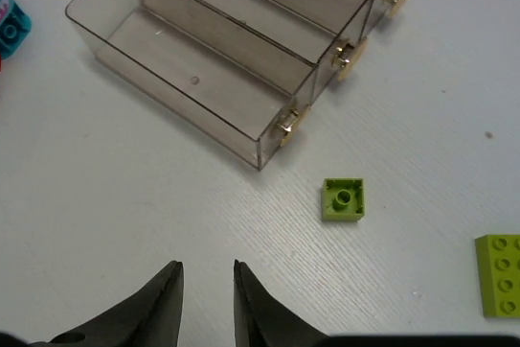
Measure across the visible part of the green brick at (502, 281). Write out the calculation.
Actual size ~ 6.2 cm
Endpoints: (502, 235), (502, 316)
Size in pixels = 316 - 235 = 81 px
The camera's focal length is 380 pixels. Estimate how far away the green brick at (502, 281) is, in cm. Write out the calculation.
Depth = focal length * actual size / size in pixels = 380 * 6.2 / 81 = 29.1 cm
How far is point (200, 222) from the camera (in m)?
0.34
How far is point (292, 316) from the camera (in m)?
0.09
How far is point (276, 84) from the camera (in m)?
0.36
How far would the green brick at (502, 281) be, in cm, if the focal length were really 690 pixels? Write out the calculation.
Depth = focal length * actual size / size in pixels = 690 * 6.2 / 81 = 52.8 cm
